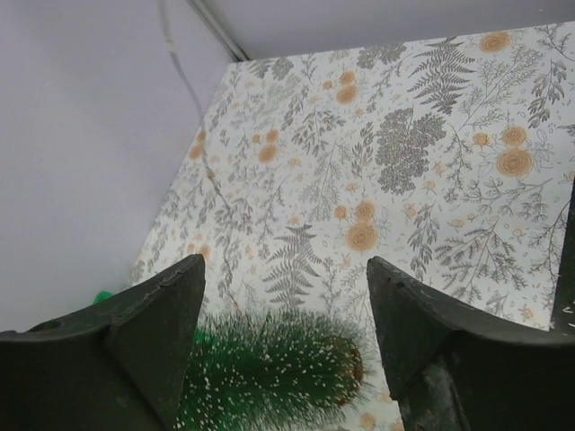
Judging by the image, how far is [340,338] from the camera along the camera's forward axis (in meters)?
0.469

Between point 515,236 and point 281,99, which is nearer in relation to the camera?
point 515,236

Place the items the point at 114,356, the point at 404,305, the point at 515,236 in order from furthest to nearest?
the point at 515,236
the point at 404,305
the point at 114,356

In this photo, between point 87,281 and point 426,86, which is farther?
point 87,281

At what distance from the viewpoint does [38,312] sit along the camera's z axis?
597 millimetres

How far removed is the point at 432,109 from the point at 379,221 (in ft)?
0.653

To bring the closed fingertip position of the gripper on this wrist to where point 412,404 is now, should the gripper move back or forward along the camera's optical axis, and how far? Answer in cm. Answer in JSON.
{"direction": "back", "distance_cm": 5.6}

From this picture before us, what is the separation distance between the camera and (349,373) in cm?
44.3

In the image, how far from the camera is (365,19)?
642 millimetres

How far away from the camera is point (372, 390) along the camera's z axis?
42.7cm

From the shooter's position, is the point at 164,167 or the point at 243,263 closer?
the point at 243,263

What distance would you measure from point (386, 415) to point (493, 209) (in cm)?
28.5

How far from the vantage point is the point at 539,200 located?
420 mm

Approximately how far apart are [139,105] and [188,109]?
121 millimetres

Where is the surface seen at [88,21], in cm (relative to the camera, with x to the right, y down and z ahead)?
(-34.2, -33.6, 59.1)

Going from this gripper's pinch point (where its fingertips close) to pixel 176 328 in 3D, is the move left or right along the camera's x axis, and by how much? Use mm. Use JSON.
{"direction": "left", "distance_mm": 33}

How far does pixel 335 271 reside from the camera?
0.513 metres

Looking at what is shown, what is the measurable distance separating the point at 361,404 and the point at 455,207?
0.279 m

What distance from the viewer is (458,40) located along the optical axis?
22.29 inches

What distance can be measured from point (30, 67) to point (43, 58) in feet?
0.086

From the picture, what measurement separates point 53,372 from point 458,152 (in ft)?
1.747

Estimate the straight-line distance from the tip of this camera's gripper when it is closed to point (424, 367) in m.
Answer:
0.075

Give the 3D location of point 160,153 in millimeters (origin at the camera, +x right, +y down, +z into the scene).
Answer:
(-275, -139, 747)

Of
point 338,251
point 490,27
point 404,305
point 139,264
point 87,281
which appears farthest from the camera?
point 139,264

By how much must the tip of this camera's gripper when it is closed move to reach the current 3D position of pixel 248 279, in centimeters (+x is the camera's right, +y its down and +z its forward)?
(-6.5, 8.2, 43.2)

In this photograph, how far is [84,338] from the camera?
0.062 meters

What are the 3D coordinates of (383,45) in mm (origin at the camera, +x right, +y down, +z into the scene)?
(174, -320, 641)
